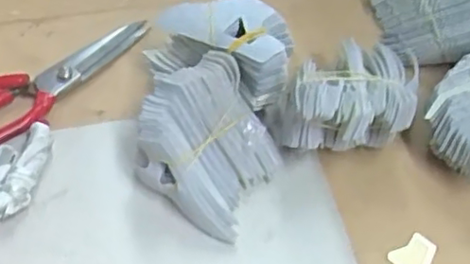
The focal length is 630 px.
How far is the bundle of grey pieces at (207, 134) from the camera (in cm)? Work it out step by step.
Edge pixels: (220, 50), (221, 241)
Actual span ≈ 12.3 cm
Apparent span = √((221 − 220)² + (241 − 50)²) = 191 px
Depth = focal length × actual span / apparent span = 630 × 12.3 / 191 = 40.6 cm
